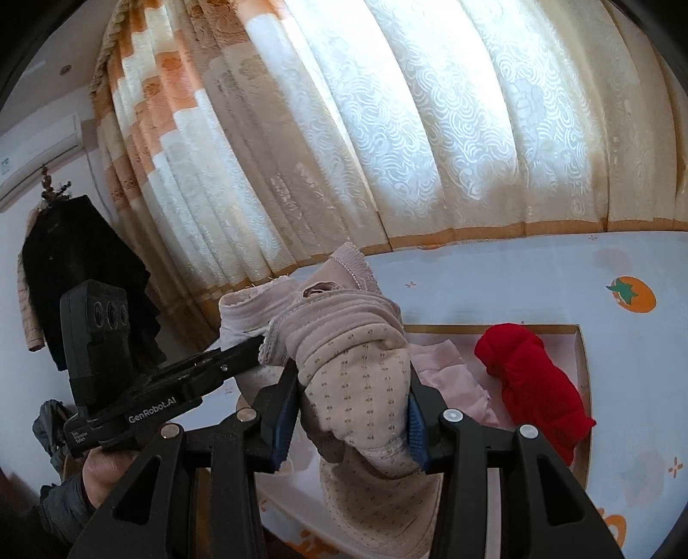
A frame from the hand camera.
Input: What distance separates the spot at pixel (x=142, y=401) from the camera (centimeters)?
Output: Around 10.0 cm.
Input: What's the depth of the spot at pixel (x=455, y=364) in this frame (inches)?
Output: Around 10.0 in.
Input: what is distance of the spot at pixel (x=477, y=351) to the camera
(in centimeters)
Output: Around 23.7 cm.
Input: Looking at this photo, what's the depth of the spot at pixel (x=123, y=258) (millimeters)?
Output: Around 857 mm.
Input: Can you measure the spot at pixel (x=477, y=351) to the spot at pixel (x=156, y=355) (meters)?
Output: Around 1.437 m.
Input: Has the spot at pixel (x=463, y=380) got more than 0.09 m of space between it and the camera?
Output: Yes.
